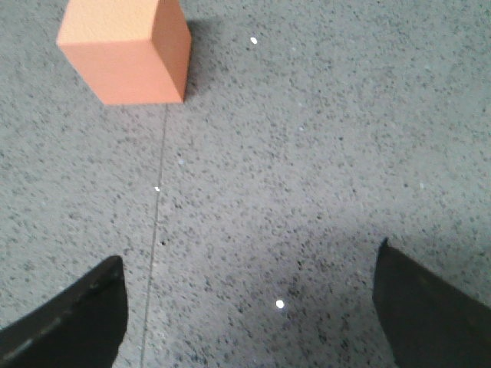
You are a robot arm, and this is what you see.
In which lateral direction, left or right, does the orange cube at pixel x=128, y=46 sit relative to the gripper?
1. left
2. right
1
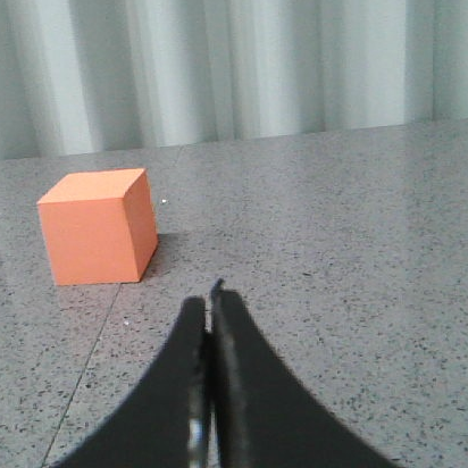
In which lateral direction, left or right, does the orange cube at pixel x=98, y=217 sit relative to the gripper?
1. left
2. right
1
